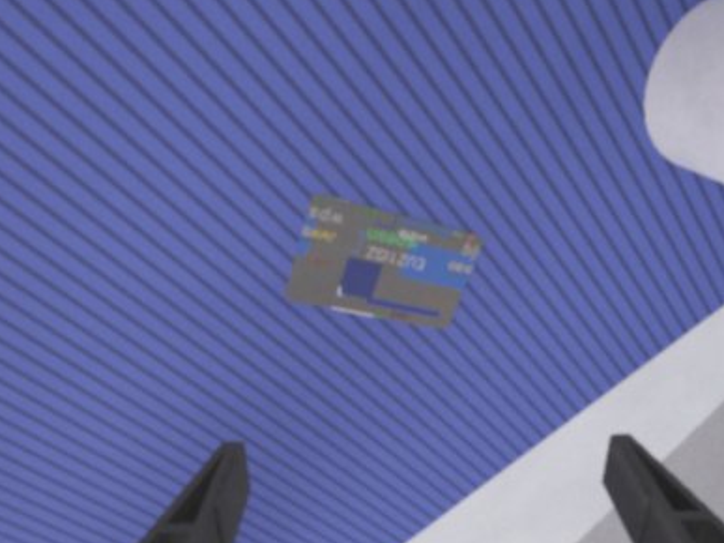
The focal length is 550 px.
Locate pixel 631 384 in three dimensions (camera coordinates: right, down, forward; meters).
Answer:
(0.167, 0.070, 0.325)

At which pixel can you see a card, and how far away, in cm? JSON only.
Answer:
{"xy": [380, 263], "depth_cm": 26.3}

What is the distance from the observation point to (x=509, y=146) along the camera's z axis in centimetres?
24.9

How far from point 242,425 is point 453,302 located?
0.420 ft

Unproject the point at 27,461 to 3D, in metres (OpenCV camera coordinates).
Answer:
(-0.162, 0.093, 0.283)

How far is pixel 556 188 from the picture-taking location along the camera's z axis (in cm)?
26.1

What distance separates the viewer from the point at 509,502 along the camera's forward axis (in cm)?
35.4

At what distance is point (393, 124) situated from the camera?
0.779 ft

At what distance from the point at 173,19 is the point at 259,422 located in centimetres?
19.0

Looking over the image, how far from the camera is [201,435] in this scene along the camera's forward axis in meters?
0.292

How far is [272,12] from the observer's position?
214 mm

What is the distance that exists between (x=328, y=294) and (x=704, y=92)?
182mm

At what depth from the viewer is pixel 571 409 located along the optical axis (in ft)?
1.066

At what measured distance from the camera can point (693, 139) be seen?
0.223 m
